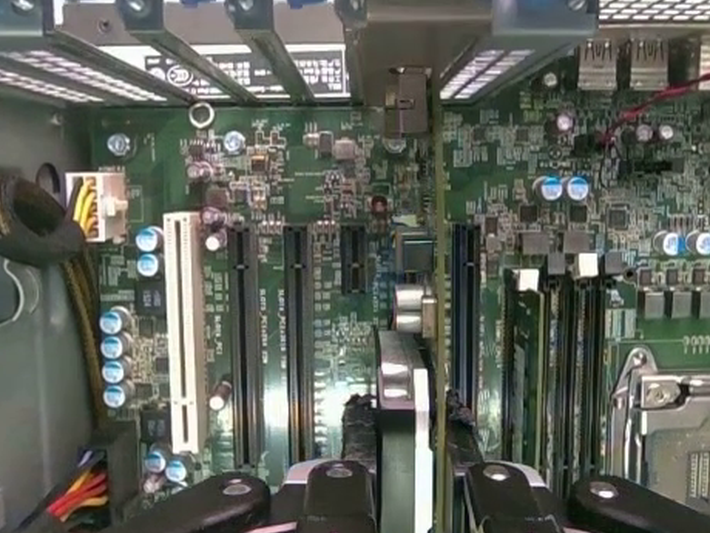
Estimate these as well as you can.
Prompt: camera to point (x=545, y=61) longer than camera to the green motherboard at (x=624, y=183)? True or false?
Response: False.

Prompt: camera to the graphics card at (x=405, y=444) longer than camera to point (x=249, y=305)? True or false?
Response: False.

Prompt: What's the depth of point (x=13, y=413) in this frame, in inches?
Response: The depth is 7.4in.

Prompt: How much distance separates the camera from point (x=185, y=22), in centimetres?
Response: 11.4cm or so.

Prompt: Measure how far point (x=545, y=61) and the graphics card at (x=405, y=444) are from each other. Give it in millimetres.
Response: My estimate is 93mm.

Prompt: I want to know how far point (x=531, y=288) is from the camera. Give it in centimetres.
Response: It's 20.6cm away.

